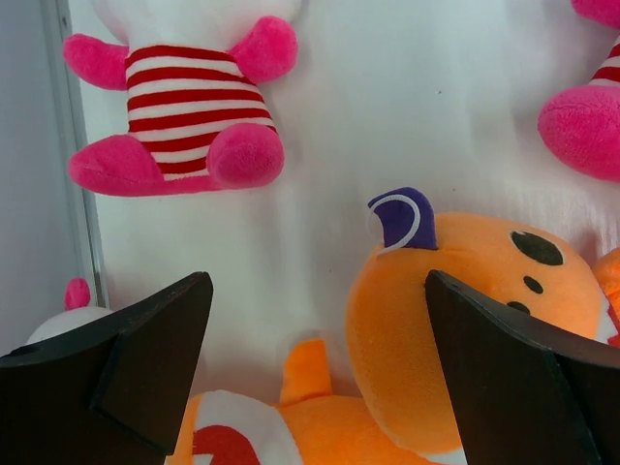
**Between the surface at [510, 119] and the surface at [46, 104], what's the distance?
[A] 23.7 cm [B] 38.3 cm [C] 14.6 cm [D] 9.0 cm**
B

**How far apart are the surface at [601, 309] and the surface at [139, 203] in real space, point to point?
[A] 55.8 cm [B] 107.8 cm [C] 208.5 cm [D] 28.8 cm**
D

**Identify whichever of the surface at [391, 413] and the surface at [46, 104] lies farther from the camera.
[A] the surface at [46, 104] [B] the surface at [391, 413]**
A

